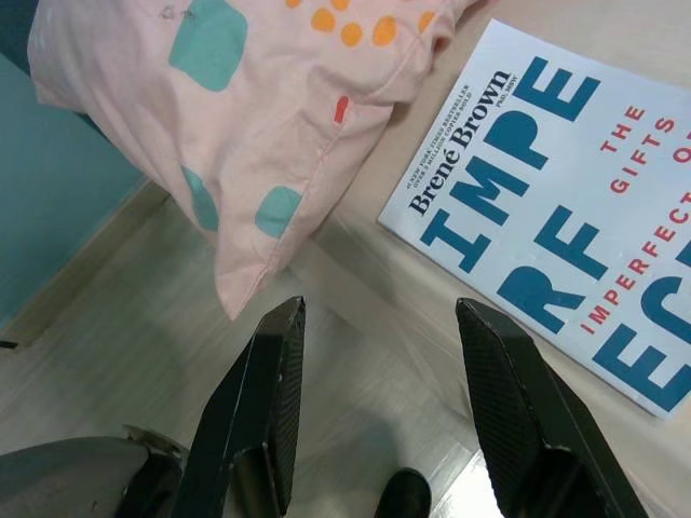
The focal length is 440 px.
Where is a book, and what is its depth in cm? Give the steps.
Location: (543, 188)
Edge pixels: (524, 321), (661, 84)
Size in the image = sqrt((661 - 524)**2 + (321 - 84)**2) = 274 px
Real size ~ 14.3 cm
Distance from the camera = focal length * real size / size in the image = 440 * 14.3 / 274 = 23.0 cm
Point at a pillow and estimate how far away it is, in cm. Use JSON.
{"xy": [251, 105], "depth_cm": 25.9}
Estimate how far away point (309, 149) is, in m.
0.265
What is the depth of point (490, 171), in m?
0.270
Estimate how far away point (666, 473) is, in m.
0.214
